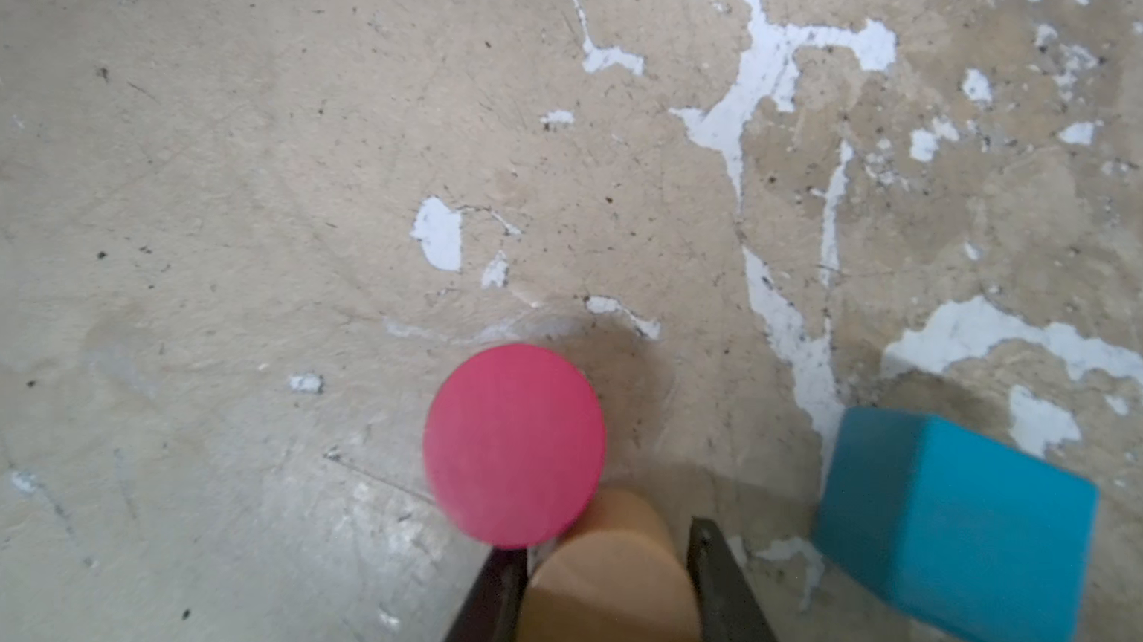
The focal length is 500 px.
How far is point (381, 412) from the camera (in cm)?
11.1
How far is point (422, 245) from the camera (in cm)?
11.9
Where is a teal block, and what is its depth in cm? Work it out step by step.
Location: (950, 521)
Edge pixels: (922, 621), (998, 443)
Size in pixels = √((998 − 922)² + (621 − 443)²) = 194 px
Real size ≈ 2.9 cm
Depth = focal length × real size / size in pixels = 500 × 2.9 / 194 = 7.5 cm
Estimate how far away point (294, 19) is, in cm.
13.0
